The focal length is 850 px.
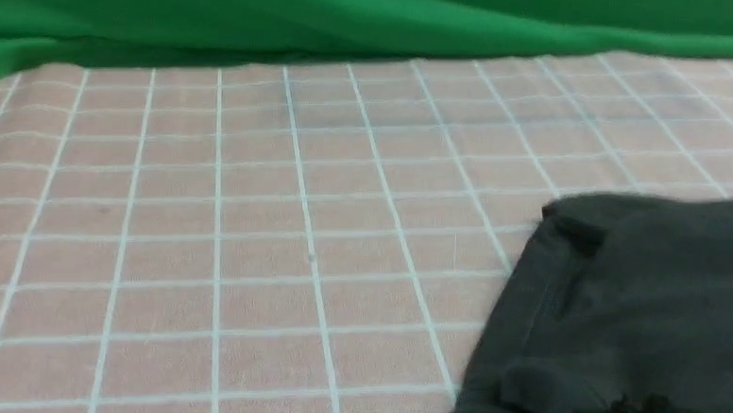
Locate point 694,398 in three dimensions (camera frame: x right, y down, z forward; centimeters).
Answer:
(12.2, 7.2, 32.3)

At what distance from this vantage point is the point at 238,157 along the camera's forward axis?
1.622 ft

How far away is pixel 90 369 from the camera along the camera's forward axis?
337 millimetres

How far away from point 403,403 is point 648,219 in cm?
15.1

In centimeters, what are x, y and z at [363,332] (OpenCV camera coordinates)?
(-0.1, 5.4, 36.3)

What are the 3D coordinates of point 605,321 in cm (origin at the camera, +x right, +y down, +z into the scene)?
(9.9, 4.8, 36.2)

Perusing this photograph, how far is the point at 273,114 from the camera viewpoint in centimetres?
54.6

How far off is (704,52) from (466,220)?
33.9cm

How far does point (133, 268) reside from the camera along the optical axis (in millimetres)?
397

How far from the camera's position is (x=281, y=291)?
1.265ft

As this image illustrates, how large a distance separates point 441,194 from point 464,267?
69 mm

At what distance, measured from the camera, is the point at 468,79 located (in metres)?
0.602

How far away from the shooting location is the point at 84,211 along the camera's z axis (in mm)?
439

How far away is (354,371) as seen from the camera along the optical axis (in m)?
0.342

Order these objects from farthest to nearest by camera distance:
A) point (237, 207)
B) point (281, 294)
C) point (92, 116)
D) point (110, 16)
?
point (110, 16), point (92, 116), point (237, 207), point (281, 294)

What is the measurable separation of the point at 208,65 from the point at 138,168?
0.504 feet

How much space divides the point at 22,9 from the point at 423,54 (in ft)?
0.945

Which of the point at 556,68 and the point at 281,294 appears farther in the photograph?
the point at 556,68

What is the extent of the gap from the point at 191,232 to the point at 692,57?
0.444 m

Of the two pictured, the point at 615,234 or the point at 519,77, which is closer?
the point at 615,234

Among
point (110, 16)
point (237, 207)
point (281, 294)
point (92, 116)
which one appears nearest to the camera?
point (281, 294)

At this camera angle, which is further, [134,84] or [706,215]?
[134,84]

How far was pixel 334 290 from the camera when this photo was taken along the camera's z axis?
0.389 m
